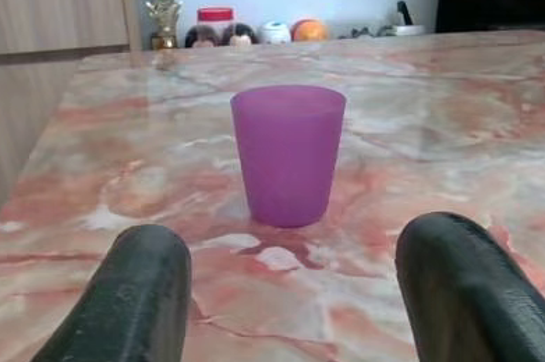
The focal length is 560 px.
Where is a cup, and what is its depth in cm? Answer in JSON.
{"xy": [305, 145], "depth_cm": 34.8}
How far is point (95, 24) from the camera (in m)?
1.059
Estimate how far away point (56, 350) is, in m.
0.065
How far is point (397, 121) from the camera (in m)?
0.581
